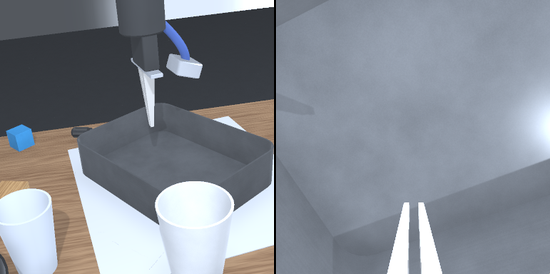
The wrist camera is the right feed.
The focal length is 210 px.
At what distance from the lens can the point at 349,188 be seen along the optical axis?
0.607 ft

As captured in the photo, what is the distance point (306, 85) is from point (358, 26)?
5.6cm

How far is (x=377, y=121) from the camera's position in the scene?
166mm

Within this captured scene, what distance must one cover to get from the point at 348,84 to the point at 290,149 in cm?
7.4

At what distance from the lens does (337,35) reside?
147 millimetres

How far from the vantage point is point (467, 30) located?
0.147 metres

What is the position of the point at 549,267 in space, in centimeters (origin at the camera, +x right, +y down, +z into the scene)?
(8.8, 8.5, 13.6)

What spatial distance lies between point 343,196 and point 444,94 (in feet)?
0.402

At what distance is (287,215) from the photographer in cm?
16.1

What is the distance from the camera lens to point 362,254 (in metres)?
0.208

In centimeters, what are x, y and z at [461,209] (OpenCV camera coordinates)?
(4.4, 6.7, 19.3)

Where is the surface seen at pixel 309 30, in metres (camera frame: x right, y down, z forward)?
(-0.070, -0.072, 0.146)

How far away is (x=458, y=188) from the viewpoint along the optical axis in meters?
0.186

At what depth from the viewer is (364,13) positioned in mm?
143

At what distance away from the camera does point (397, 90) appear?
15.9 centimetres
